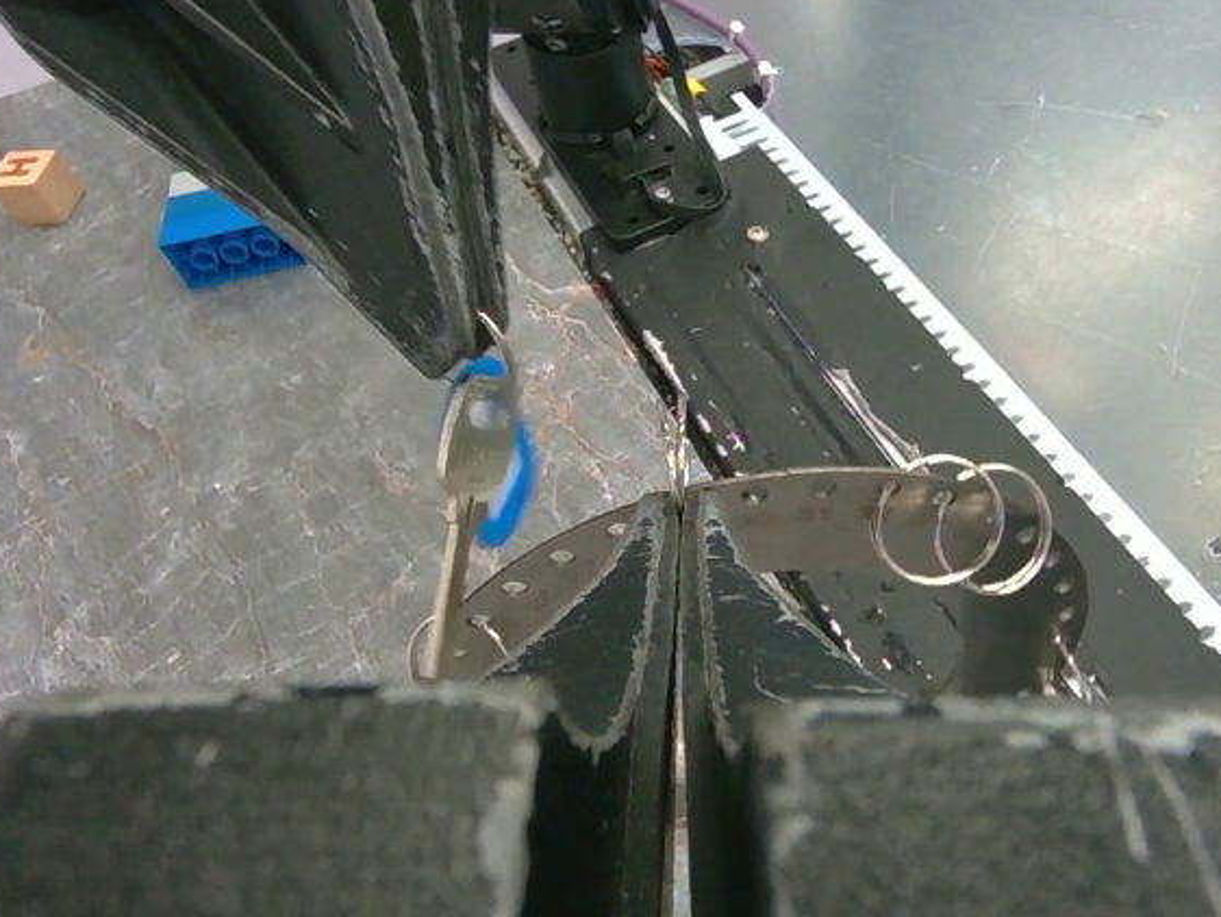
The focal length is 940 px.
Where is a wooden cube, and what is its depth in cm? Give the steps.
Location: (38, 187)
Opposite edges: (9, 154), (65, 220)
Apparent size = sqrt((65 - 9)^2 + (220 - 154)^2) = 87 px
Real size: about 4.7 cm
Distance = focal length * real size / apparent size = 940 * 4.7 / 87 = 50.8 cm
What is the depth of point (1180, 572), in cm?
35.2
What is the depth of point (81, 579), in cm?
39.6
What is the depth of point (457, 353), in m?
0.140
